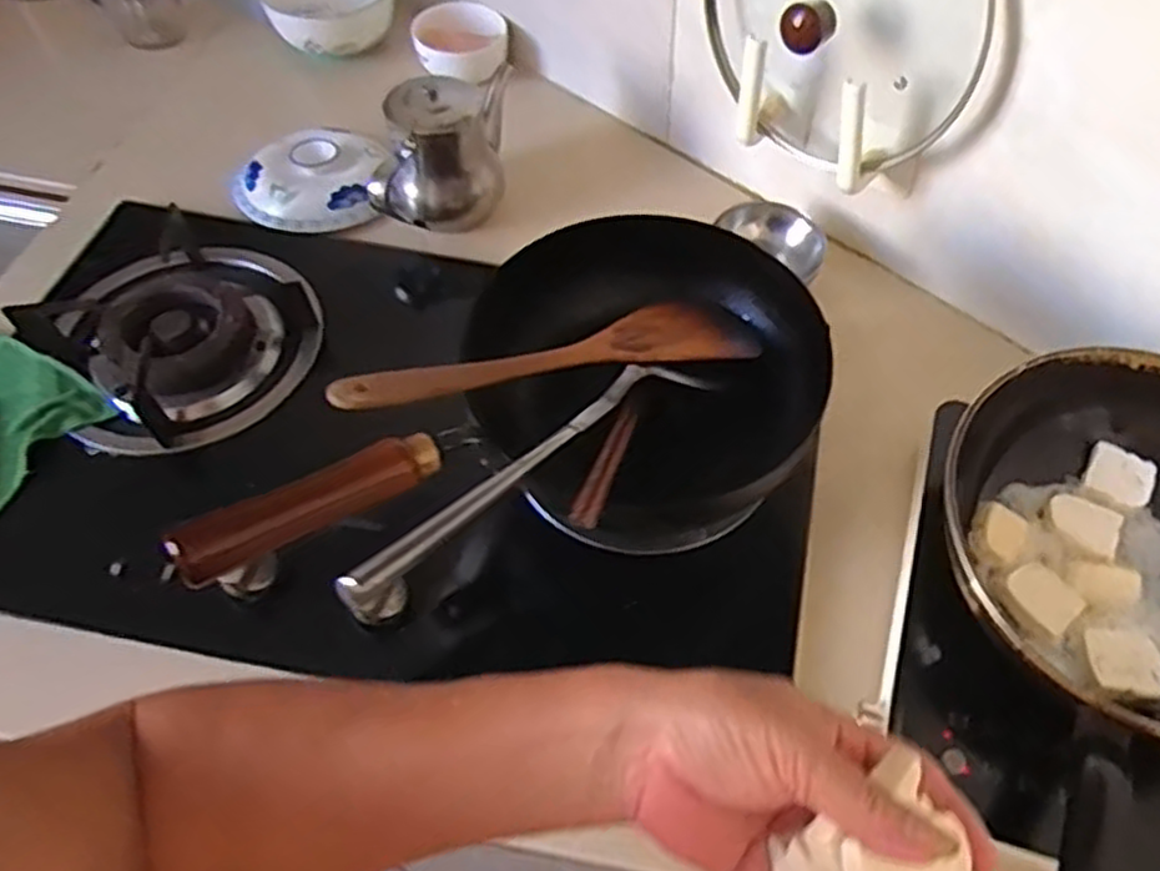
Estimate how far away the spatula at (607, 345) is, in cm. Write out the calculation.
Edges: (327, 386), (746, 331)
True size ~ 29.5 cm
Size in the image = sqrt((746 - 327)**2 + (386 - 331)**2) = 423 px
Focal length ~ 860 px
Distance from the camera = focal length * true size / size in the image = 860 * 29.5 / 423 = 60.0 cm
